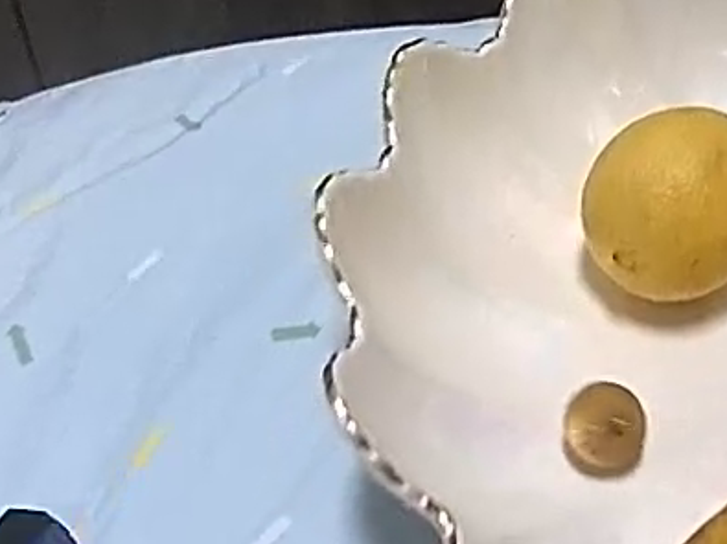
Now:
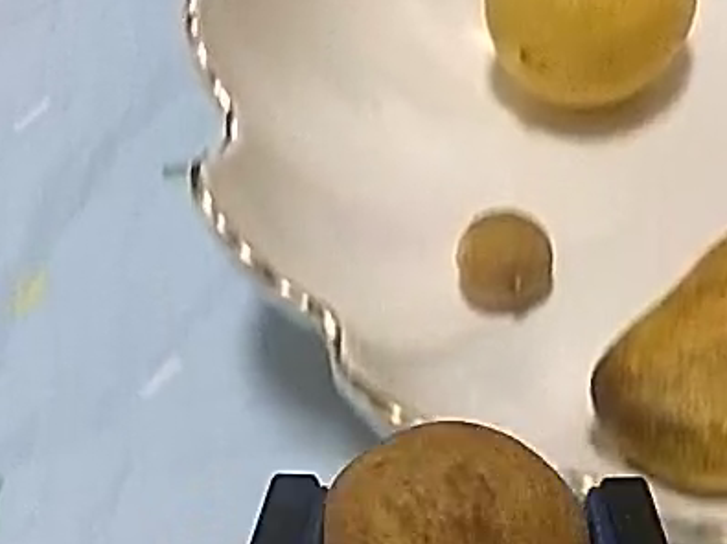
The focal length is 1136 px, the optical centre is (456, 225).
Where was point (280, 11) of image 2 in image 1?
[395, 206]
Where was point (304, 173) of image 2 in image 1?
[413, 366]
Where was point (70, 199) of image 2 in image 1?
[183, 355]
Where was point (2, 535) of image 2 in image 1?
out of view
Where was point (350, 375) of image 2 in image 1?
out of view
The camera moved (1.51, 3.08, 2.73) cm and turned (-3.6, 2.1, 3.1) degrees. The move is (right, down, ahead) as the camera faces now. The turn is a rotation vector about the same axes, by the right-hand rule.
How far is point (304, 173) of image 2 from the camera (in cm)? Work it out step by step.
In image 1: (413, 366)
Lens distortion: small
Corrected for the turn = (413, 366) rotated by (3.6, -2.1, -3.1) degrees = (377, 297)
Disparity in y = 297 - 173 = 124 px
Pixels from centre = 297 - 225 = 72 px
Depth = (focal length * move down - pixels from centre * move ahead) / disparity = (1136 * 3.08 - 72 * 2.73) / 124 = (3498.88 - 196.56) / 124 = 3302.32 / 124 = 26.6 cm
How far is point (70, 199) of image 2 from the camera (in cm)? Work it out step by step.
In image 1: (183, 355)
Lens distortion: too large to triangulate
Depth by eye: about 30.9 cm
